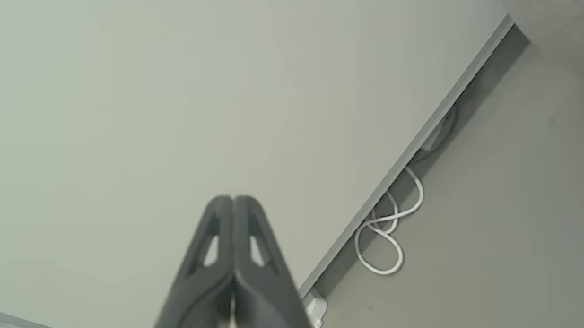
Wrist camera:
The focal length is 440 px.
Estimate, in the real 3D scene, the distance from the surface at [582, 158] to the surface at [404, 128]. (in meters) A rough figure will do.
Close to 0.26 m.

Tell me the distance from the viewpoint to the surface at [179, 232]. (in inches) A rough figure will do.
Depth: 31 in.

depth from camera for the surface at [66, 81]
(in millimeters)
Around 628 mm.

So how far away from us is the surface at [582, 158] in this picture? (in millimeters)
Approximately 600 mm.

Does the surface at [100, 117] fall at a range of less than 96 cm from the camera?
Yes

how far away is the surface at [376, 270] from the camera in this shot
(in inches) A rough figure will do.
Approximately 33 in.

